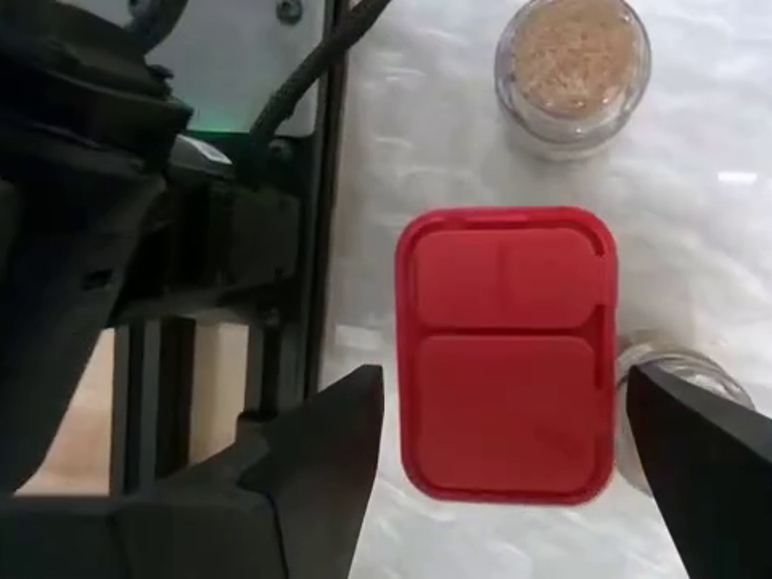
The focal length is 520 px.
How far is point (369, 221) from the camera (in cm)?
20.3
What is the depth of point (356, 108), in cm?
19.9
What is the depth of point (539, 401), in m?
0.108
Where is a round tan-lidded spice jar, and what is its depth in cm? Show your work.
Position in the image: (574, 57)
Edges: (496, 79), (647, 79)
Size in the image = 647 - 496 = 151 px
Actual size: about 3.9 cm
Distance = focal length * actual size / size in the image = 520 * 3.9 / 151 = 13.4 cm
